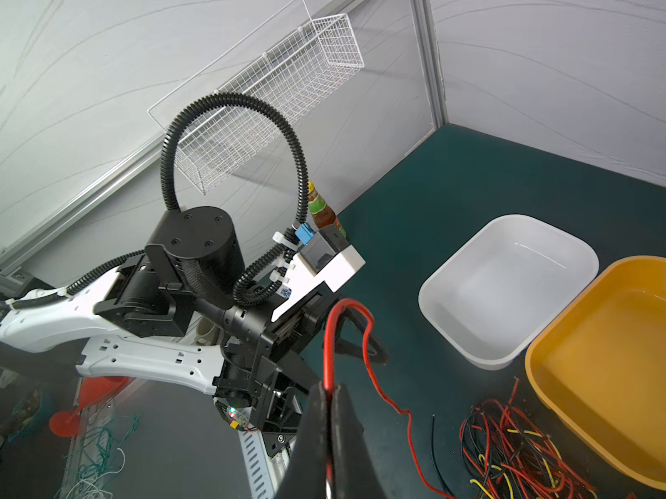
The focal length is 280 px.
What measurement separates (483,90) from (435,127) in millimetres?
193

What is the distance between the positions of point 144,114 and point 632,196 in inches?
35.42

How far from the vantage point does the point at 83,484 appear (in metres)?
0.628

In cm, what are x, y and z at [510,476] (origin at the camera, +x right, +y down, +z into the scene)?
(21.6, 25.9, 35.2)

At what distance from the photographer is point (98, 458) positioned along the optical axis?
0.651m

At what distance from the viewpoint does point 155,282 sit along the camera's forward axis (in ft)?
0.916

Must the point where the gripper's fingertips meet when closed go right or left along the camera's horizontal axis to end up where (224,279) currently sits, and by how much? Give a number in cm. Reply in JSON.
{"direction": "left", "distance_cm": 9.4}

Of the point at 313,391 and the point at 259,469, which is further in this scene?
the point at 259,469

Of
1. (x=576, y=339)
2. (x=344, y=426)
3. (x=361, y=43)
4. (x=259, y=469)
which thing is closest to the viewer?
(x=344, y=426)

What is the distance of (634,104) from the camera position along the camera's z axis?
0.458m

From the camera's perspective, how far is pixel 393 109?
77.1 cm

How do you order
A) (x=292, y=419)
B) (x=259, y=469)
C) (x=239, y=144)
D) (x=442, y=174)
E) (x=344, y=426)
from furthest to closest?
1. (x=442, y=174)
2. (x=239, y=144)
3. (x=259, y=469)
4. (x=292, y=419)
5. (x=344, y=426)

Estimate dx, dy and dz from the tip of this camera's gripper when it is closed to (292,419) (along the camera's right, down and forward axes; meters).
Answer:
(-0.030, 0.081, 0.133)

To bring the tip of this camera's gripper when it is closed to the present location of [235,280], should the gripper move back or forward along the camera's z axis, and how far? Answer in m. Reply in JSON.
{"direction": "forward", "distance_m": 0.163}

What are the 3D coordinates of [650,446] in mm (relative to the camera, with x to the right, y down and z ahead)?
(365, 213, 333)

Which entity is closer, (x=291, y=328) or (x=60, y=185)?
(x=291, y=328)

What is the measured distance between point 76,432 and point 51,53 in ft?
2.718

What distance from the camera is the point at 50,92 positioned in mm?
444

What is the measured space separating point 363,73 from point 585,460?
76.3 cm

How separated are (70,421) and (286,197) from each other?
31.16 inches

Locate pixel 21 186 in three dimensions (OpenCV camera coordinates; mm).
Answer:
(-553, -106, 484)

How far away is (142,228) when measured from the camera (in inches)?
23.88

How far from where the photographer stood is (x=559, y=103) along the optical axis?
55.6 cm

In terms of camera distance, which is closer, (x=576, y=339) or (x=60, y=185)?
(x=576, y=339)

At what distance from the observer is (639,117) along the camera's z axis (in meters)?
0.464

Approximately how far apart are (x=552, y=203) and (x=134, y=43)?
2.677 ft

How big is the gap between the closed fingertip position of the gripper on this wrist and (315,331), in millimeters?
190
